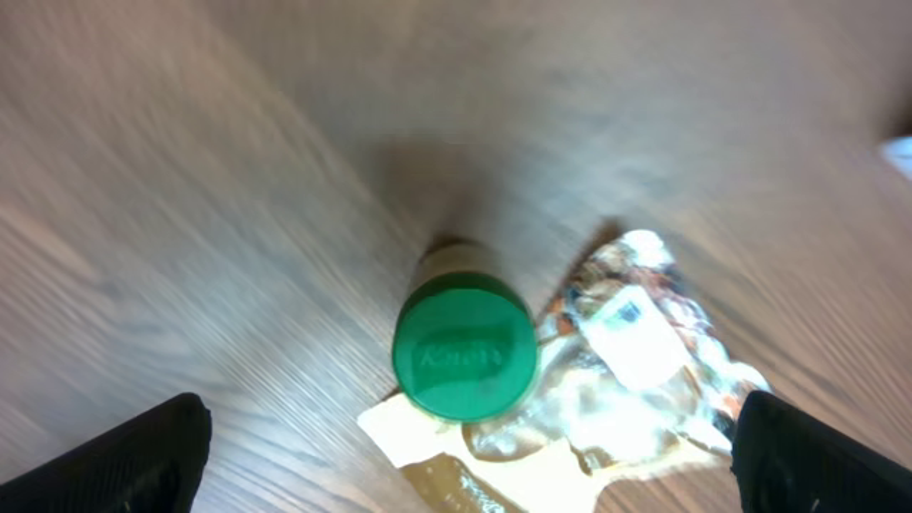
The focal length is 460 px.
the green lid at [463, 342] width (real) ... 6.2 cm
camera range to the green lid at [463, 342] ... 20.1 cm
